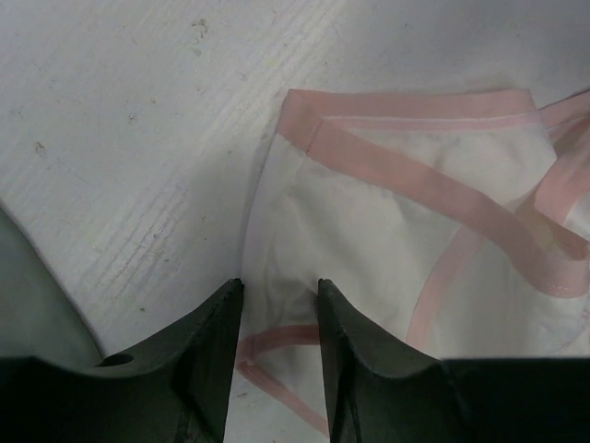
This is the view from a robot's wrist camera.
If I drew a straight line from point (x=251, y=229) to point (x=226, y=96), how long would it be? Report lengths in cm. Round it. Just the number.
5

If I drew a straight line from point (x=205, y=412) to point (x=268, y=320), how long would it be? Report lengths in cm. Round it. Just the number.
7

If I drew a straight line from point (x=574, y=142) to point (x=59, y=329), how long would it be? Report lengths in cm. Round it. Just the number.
24

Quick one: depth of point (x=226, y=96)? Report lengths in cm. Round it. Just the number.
14

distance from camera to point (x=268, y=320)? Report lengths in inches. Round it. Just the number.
6

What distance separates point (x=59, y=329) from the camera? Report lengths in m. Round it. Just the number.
0.14

